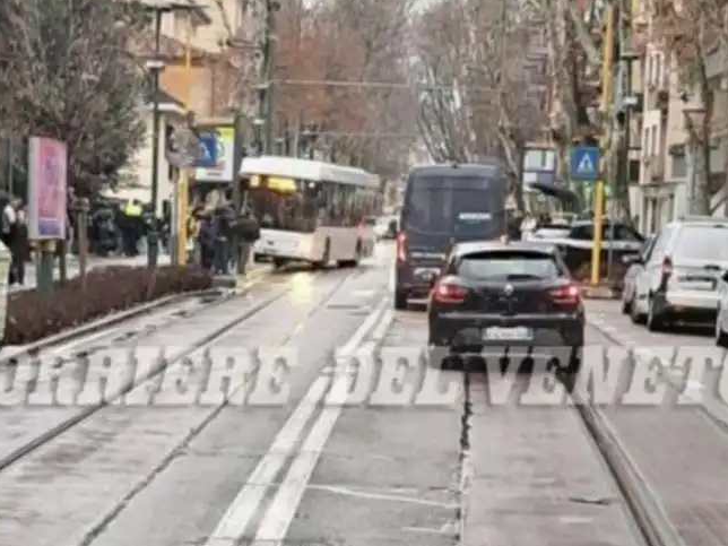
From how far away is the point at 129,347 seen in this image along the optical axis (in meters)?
23.0

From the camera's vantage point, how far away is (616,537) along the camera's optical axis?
9968 mm

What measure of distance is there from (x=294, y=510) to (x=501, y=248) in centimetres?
991

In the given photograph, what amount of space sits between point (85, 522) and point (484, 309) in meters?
9.94

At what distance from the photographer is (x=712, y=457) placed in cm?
1342

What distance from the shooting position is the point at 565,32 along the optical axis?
180 ft

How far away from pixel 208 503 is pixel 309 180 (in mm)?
41947

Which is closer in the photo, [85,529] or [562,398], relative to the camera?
[85,529]

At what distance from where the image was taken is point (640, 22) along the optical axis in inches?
2223

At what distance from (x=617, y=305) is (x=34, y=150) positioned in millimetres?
15741

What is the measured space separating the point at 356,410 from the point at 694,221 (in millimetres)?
14591

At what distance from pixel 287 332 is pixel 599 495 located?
49.2ft

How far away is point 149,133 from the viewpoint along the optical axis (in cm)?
6967

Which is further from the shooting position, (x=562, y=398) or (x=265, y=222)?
(x=265, y=222)

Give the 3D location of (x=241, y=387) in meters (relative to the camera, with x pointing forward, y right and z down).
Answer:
(17.94, -1.22, 1.14)

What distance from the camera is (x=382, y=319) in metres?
29.9

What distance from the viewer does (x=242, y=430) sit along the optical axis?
14.4 meters

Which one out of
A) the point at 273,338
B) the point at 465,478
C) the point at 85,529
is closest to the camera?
the point at 85,529

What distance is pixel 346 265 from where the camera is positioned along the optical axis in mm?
58035

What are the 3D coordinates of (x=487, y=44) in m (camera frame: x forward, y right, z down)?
(79.30, 5.45, -10.06)

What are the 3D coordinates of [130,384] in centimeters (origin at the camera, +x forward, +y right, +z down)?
(1804, -234, 112)

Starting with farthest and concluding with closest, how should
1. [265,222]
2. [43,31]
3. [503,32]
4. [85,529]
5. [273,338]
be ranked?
[503,32] > [265,222] > [43,31] > [273,338] > [85,529]

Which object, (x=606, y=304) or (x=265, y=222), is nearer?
(x=606, y=304)
